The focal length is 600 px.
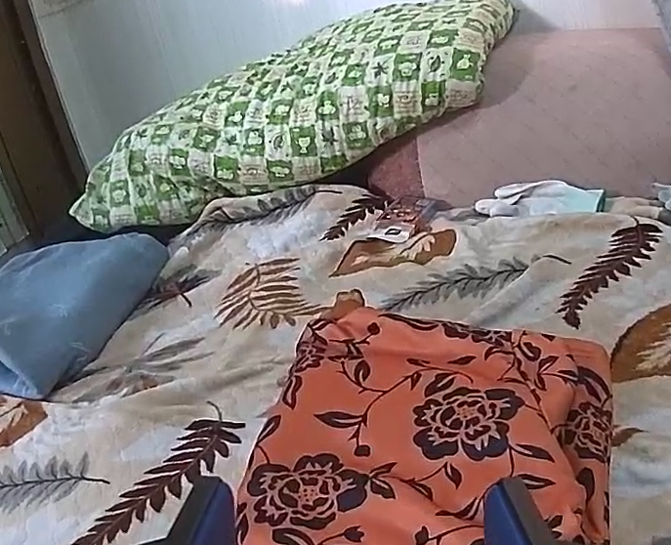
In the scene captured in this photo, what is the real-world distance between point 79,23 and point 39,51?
0.123 meters

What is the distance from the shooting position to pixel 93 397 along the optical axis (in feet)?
2.011

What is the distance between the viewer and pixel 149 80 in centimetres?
134.3

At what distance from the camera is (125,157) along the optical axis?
88.1cm

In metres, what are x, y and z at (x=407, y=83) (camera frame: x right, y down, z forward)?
(0.094, -0.252, 0.768)

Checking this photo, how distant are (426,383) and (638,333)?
0.769 ft

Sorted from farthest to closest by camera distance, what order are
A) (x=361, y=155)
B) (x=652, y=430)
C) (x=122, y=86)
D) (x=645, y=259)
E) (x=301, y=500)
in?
1. (x=122, y=86)
2. (x=361, y=155)
3. (x=645, y=259)
4. (x=652, y=430)
5. (x=301, y=500)

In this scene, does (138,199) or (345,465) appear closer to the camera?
(345,465)

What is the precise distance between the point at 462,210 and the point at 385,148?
149mm

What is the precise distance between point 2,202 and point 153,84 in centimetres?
45.1

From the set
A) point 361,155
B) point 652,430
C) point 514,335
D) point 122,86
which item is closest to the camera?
point 652,430

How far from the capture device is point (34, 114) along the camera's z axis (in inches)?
51.09

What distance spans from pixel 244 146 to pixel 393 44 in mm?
254

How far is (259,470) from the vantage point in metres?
0.393

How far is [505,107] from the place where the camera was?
2.600 feet

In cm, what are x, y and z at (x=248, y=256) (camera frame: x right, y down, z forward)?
(-12.1, -2.3, 83.2)

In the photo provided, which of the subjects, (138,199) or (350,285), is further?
(138,199)

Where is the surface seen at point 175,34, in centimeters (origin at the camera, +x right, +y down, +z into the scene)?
(-36.2, -54.4, 125.5)

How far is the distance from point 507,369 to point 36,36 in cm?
136.1

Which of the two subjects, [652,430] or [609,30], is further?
[609,30]

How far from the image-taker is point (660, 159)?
2.312 feet

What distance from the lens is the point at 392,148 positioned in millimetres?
869

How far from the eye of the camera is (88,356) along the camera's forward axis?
668mm
